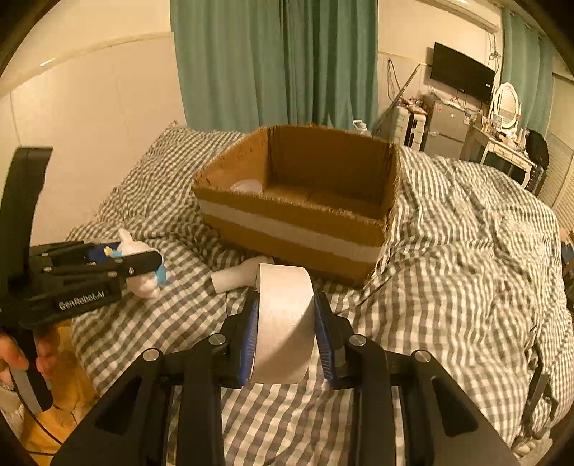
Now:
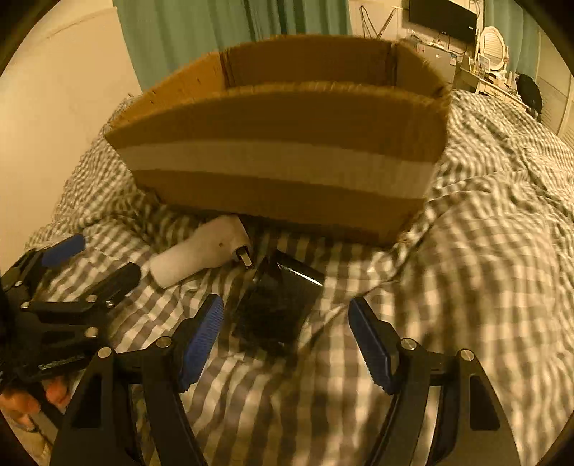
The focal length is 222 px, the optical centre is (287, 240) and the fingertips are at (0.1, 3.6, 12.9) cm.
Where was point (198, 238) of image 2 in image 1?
[244, 267]
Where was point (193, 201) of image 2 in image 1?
[243, 243]
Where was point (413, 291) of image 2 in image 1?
[366, 312]
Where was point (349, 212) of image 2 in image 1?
[336, 266]
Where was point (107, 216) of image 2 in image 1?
[170, 236]
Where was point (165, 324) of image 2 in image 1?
[212, 316]
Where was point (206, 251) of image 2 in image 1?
[248, 276]
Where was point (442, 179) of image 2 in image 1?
[409, 246]
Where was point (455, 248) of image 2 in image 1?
[395, 291]
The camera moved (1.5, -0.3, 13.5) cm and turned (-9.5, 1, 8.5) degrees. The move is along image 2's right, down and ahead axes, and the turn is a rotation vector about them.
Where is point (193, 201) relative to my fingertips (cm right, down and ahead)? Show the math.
Same point in image 1: (243, 243)
Lens distortion: too large to triangulate
Estimated depth ~ 19.2 cm
Right of the camera ~ -8.8 cm
Down from the camera ~ -3.6 cm
From the fingertips = (right, down, depth) - fingertips = (-8.8, -3.6, 19.2) - (0.1, 3.6, 12.9) = (-8.9, -7.2, 6.3) cm
Between the fingers? no
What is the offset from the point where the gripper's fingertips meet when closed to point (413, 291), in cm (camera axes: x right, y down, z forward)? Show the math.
Same point in image 1: (366, 312)
Lens distortion: too large to triangulate
Estimated depth ~ 13.7 cm
Right of the camera ~ 9.1 cm
Down from the camera ~ 3.6 cm
From the fingertips = (right, down, depth) - fingertips = (9.1, 3.6, 13.7) - (0.1, 3.6, 12.9) = (9.0, 0.0, 0.8) cm
Between the fingers? no
